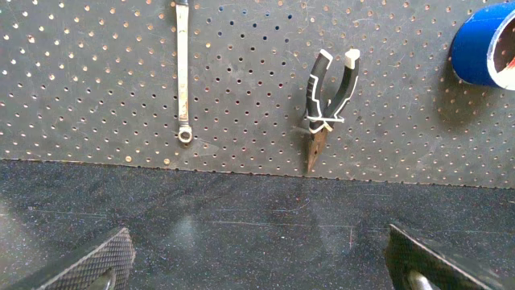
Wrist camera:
- Estimate how much forward motion is left before the fingertips draw even with the pliers. (in m) Number only.
= 0.258
- Can you confirm the pliers lies to the right of the end effector?
= Yes.
- Lining up with the tape roll — what's the left/right and up/down move for the gripper (m)?
= 0.234 to the right, 0.047 up
- Measure the gap from the fingertips to the wrench. (in m) Number only.
= 0.266
